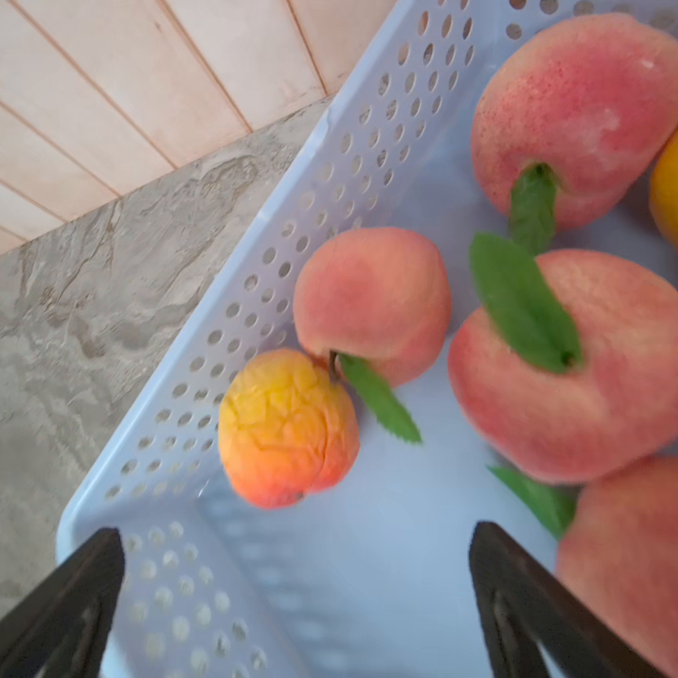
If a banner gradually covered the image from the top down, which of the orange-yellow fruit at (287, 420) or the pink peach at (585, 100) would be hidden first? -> the pink peach
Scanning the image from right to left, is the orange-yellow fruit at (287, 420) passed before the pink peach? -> no
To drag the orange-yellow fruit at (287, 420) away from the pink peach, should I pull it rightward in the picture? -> no
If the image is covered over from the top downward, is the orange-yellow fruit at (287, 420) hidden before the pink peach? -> no
